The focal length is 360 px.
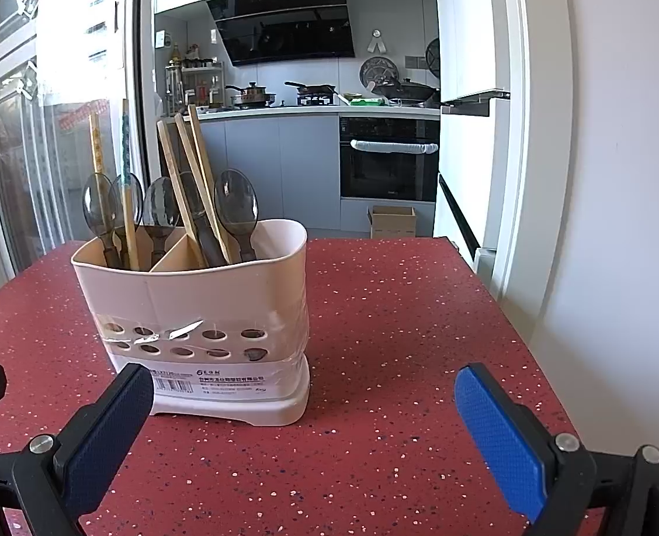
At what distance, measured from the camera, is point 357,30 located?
6.501 feet

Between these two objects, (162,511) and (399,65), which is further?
(399,65)

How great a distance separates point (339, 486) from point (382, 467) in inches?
1.24

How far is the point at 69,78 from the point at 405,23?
2107 mm

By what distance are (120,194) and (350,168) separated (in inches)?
69.68

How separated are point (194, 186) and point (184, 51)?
2645 mm

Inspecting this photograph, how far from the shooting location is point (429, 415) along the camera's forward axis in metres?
0.249

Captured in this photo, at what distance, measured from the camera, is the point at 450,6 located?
0.811 meters

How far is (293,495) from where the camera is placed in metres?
0.189

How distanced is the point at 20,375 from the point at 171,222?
0.240 metres

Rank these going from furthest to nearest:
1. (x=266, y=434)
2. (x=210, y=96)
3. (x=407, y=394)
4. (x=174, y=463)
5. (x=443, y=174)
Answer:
(x=210, y=96) → (x=443, y=174) → (x=407, y=394) → (x=266, y=434) → (x=174, y=463)

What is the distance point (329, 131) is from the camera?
1845 millimetres

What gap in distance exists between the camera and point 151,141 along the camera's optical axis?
1.958 feet

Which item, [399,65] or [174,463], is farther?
[399,65]

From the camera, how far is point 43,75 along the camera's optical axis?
1.743ft

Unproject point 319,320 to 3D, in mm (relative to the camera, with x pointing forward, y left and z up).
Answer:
(374, 10, -54)

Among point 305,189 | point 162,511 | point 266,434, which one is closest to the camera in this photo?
point 162,511

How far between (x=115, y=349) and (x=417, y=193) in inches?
73.65

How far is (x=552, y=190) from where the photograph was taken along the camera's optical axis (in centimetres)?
40.0

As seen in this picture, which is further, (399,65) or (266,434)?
(399,65)

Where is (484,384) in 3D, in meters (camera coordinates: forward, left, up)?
(0.093, -0.045, -0.033)

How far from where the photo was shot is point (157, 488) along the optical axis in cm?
18.1

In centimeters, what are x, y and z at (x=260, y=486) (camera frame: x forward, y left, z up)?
(19.3, 4.1, -13.8)
